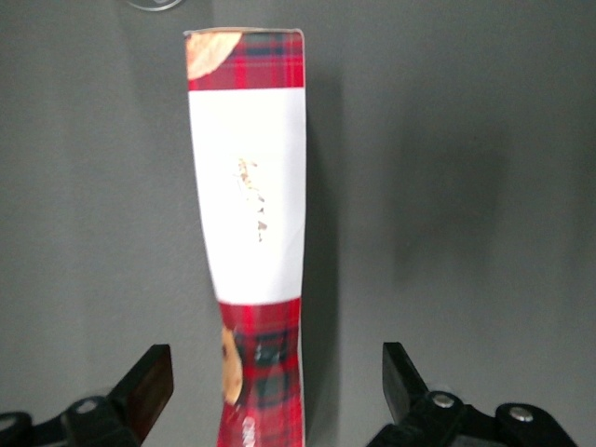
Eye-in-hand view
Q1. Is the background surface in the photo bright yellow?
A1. No, it is grey.

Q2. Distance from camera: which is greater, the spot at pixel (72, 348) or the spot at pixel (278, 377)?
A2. spot at pixel (72, 348)

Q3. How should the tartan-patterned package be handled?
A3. Grasp it gently by its long sides to avoid crushing it.

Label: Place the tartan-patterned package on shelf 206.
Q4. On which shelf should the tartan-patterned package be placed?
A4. Shelf 206.

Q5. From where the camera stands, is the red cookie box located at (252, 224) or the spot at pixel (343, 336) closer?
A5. red cookie box located at (252, 224)

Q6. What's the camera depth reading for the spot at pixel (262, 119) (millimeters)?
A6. 136

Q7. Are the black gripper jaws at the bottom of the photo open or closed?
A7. Open.

